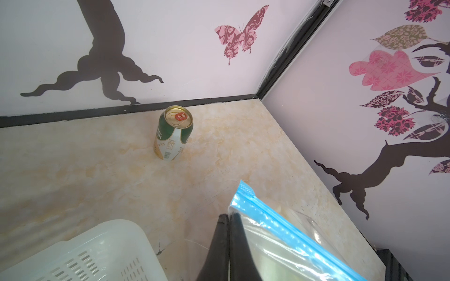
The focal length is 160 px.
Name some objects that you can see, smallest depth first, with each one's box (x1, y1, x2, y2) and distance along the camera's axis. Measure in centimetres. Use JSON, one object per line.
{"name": "white plastic basket", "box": [0, 220, 167, 281], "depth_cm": 19.5}
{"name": "green beverage can", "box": [154, 105, 193, 160], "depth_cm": 28.5}

